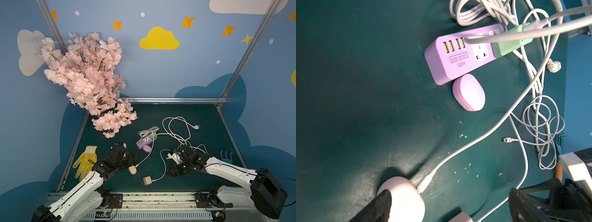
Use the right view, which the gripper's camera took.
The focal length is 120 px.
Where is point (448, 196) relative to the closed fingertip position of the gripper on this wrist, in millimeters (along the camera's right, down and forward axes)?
(2, 69, 96)

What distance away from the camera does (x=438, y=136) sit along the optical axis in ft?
0.596

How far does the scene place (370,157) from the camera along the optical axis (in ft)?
0.447

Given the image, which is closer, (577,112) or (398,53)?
(398,53)

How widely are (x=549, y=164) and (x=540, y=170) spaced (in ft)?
0.270

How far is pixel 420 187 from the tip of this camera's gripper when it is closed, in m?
0.073

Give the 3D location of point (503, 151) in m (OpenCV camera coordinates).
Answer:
(0.136, 0.088, 0.271)

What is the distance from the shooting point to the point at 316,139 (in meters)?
0.115

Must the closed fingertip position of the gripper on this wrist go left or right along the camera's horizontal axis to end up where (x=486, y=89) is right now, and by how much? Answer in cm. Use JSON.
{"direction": "right", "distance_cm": 7.9}

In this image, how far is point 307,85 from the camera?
0.115m

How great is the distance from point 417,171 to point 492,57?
0.654 feet

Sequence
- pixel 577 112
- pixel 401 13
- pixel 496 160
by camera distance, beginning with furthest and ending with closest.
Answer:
pixel 577 112, pixel 496 160, pixel 401 13

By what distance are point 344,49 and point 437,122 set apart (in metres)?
0.125

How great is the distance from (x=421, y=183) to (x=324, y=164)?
98 millimetres

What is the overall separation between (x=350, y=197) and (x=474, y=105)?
17.9 centimetres

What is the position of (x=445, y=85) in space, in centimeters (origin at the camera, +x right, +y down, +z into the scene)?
(0.3, -3.5, 19.2)

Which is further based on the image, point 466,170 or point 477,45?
point 466,170

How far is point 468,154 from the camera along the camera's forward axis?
0.212 meters

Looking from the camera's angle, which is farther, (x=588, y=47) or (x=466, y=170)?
(x=588, y=47)

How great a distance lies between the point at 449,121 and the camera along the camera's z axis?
0.636ft

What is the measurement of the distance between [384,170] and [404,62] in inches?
4.84

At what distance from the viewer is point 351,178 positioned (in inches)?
4.96

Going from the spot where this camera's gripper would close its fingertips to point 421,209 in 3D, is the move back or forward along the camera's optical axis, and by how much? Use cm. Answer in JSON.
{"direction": "forward", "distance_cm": 4.1}

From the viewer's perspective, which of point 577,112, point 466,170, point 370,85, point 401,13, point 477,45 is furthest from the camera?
point 577,112

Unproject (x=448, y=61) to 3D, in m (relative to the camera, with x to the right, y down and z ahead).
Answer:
(0.006, -0.056, 0.158)

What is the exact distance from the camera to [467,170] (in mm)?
210

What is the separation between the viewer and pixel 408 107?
16.0cm
